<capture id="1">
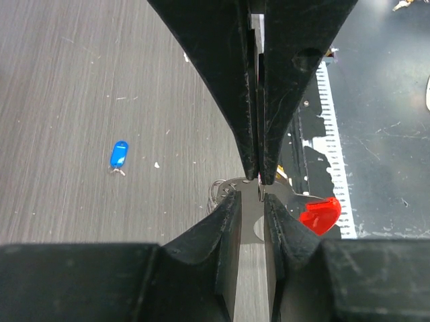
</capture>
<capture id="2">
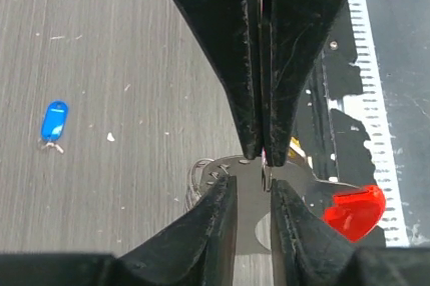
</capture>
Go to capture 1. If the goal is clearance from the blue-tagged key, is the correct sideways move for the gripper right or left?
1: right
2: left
1
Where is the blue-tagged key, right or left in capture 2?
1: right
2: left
2
